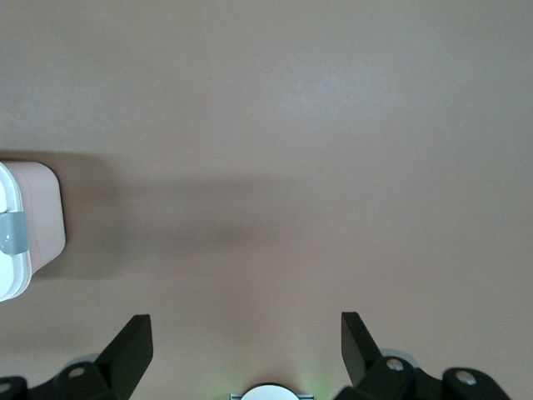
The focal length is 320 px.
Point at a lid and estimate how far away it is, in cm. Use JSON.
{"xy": [15, 272], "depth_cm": 50.0}
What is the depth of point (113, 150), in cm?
61.0
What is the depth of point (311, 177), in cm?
60.8
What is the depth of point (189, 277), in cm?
66.2
